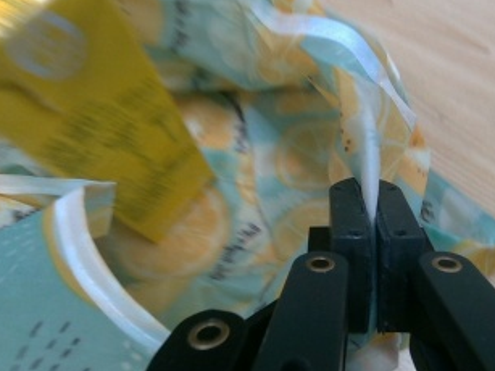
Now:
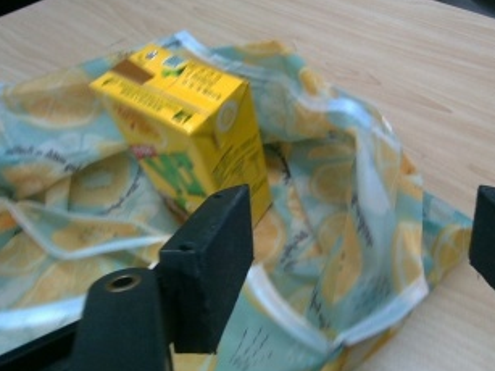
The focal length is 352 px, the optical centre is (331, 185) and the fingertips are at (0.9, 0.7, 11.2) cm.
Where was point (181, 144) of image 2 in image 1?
out of view
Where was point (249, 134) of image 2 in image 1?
[131, 80]
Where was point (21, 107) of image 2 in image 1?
out of view
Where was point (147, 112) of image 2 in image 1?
out of view
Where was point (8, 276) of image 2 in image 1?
out of view
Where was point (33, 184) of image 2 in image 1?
out of view
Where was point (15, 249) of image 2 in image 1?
out of view
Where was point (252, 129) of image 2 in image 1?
[140, 72]
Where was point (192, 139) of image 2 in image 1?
out of view
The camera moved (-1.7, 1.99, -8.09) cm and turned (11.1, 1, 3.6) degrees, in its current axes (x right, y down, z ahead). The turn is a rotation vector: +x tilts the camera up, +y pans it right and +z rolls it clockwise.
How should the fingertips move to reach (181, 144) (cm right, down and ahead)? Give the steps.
Match in image 1: out of view, so can't triangulate
Estimated depth ≈ 15.7 cm
Right of the camera = (x - centre x) · depth / focal length = (181 - 331) · 15.7 / 352 = -6.7 cm
Down from the camera = (y - centre y) · depth / focal length = (144 - 185) · 15.7 / 352 = -1.8 cm
From the fingertips = (right, down, depth) - fingertips = (-6.7, -1.8, 15.7) - (0.9, 0.7, 11.2) = (-7.6, -2.5, 4.5) cm
Is that point where the fingertips would close? no
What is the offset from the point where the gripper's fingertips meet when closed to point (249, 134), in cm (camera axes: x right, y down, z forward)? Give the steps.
Match in image 1: (131, 80)
Lens distortion: small
Corrected for the turn = (131, 80) rotated by (-11.1, -1, -3.6) degrees = (126, 163)
Parallax in x = 126 - 249 = -123 px
Pixels from centre = 126 - 331 = -205 px
Depth = (focal length · move right - pixels from centre · move ahead) / parallax = (352 · (-1.7) - (-205) · (-8.09)) / (-123) = (-598.4 - 1658.45) / (-123) = -2256.85 / (-123) = 18.3 cm
Right of the camera = (x - centre x) · depth / focal length = (249 - 331) · 18.3 / 352 = -4.3 cm
Down from the camera = (y - centre y) · depth / focal length = (134 - 185) · 18.3 / 352 = -2.7 cm
From the fingertips = (right, down, depth) - fingertips = (-4.3, -2.7, 18.3) - (0.9, 0.7, 11.2) = (-5.2, -3.4, 7.1) cm
Is that point where the fingertips would close? no
